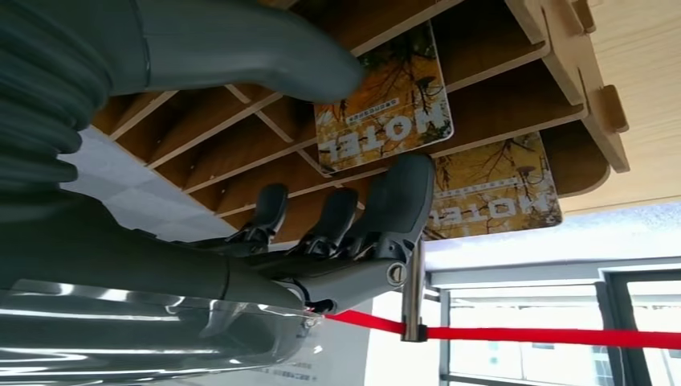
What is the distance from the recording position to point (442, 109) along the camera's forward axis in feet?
0.46

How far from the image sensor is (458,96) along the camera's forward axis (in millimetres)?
180

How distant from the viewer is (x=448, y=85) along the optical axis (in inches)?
5.74

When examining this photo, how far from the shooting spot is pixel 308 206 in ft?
0.82

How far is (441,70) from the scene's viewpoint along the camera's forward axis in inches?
5.72
